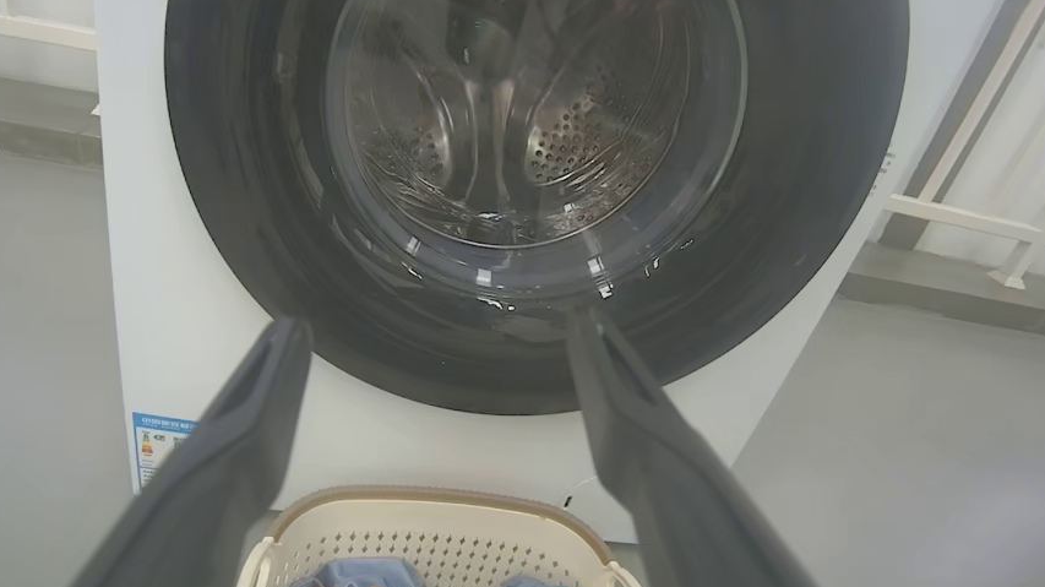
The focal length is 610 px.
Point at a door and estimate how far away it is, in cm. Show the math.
Position in the image: (825, 98)
Endpoints: (169, 103), (899, 103)
Span in the image = 899 - 169 = 730 px
Actual span: about 46.2 cm
Depth = focal length * actual span / span in the image = 610 * 46.2 / 730 = 38.6 cm
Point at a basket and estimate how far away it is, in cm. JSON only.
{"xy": [433, 501], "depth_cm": 52.7}
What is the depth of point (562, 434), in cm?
56.5
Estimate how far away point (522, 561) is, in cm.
53.8
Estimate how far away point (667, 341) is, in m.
0.474
